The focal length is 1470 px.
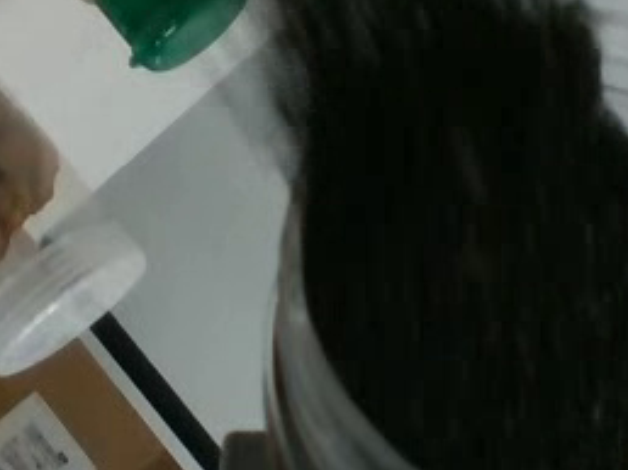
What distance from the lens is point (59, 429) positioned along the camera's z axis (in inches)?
52.97

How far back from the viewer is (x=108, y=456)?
133.2 cm

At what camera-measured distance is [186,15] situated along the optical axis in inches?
15.04

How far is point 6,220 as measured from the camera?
18.48 inches

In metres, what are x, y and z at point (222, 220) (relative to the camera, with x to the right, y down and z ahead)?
(-0.068, -0.011, 1.091)

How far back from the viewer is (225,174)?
3.552 ft

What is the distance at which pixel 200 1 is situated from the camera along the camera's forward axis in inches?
15.05

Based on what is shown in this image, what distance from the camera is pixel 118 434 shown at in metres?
1.33

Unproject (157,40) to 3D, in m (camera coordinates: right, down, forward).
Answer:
(-0.041, -0.051, 0.385)

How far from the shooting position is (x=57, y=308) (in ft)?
1.53

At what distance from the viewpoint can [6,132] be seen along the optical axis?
1.580ft

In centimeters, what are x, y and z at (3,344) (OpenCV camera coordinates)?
(-9.9, 3.5, 46.8)
